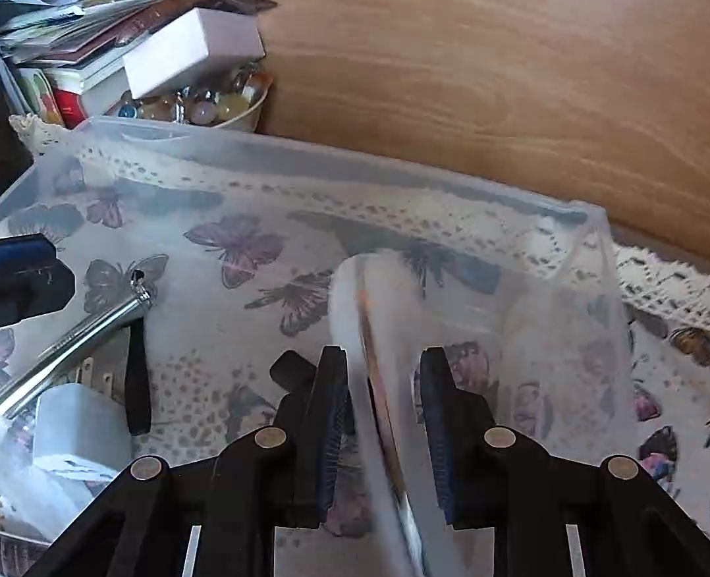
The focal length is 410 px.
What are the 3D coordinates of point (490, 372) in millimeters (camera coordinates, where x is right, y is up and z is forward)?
(60, -38, 174)

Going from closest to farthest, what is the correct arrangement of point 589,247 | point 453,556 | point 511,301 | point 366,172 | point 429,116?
1. point 453,556
2. point 589,247
3. point 366,172
4. point 511,301
5. point 429,116

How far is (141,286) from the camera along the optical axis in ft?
0.622

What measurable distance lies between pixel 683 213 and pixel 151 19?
393 mm

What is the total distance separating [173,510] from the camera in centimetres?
6.6

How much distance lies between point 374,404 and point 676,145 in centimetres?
25.7

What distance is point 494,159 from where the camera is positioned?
0.266 meters

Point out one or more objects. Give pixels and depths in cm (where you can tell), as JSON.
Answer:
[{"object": "white charger", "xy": [80, 426], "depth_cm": 12.1}, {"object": "white hand mirror", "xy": [383, 419]}]

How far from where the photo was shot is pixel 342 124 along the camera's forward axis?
28.5 cm

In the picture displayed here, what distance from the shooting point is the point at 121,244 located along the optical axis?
8.31 inches

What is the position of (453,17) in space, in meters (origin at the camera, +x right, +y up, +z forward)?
(0.058, 0.163, 0.201)

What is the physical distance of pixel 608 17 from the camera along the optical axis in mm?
162

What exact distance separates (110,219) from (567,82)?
299mm

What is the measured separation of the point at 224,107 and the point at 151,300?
0.126 m

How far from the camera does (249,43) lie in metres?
0.233

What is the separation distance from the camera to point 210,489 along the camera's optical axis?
6.5cm

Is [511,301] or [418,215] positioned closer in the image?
[511,301]

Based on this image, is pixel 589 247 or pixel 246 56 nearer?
pixel 589 247
